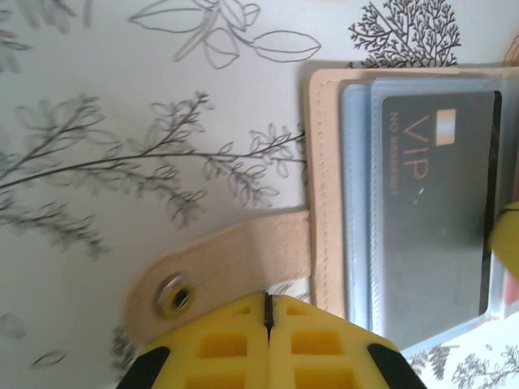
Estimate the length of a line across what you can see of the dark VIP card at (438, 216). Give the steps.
Real span ≈ 8.7 cm
Opposite edges: (438, 94), (438, 332)
Span in the image = 332 - 94 = 238 px
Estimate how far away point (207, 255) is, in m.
0.09
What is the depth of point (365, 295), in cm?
10.4
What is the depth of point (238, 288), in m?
0.09
